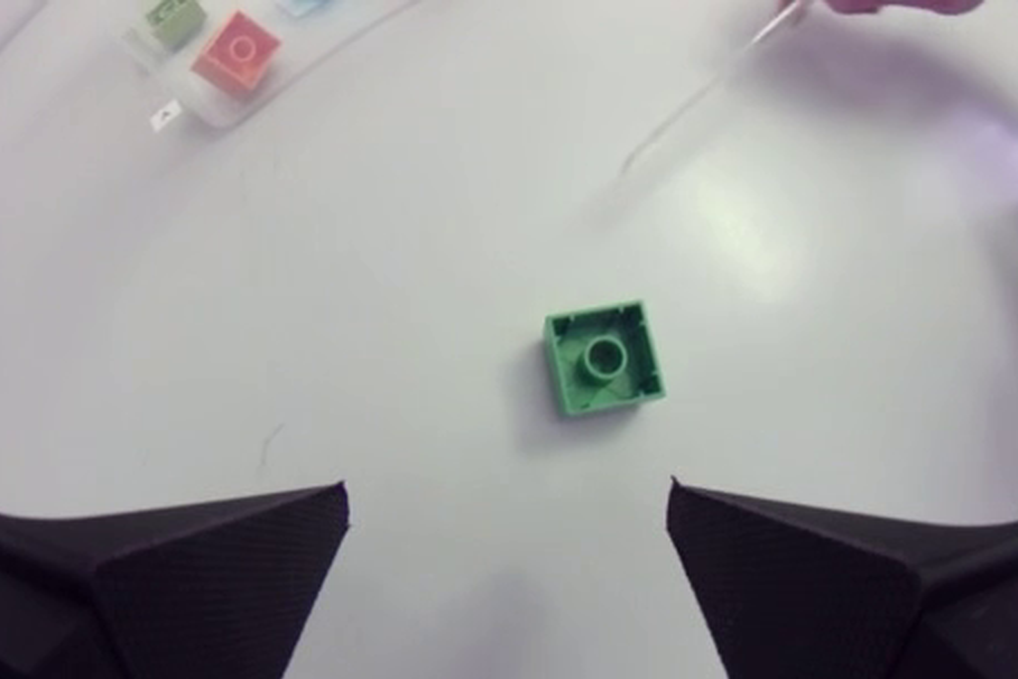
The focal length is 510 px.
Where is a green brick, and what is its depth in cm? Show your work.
Location: (604, 368)
Opposite edges: (593, 310), (612, 406)
Size in the image = sqrt((612 - 593)^2 + (406 - 310)^2) = 98 px
Physical size ≈ 3.2 cm
Distance from the camera = focal length * physical size / size in the image = 510 * 3.2 / 98 = 16.7 cm
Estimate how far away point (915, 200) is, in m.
0.187
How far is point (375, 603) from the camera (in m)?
0.160
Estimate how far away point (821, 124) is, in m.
0.193
